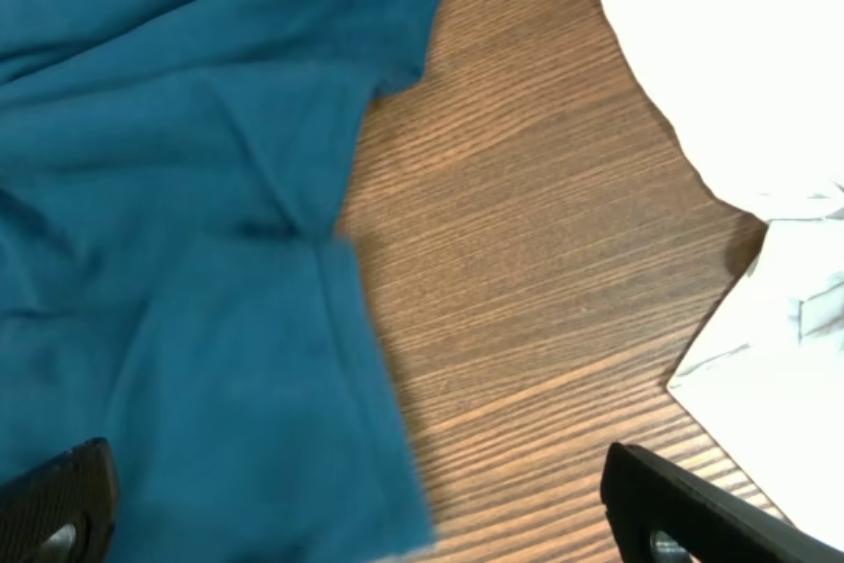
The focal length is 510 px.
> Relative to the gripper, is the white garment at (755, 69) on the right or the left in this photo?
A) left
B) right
B
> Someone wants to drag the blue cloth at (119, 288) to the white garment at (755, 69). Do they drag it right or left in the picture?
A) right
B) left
A
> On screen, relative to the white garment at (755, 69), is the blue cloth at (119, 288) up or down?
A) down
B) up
A
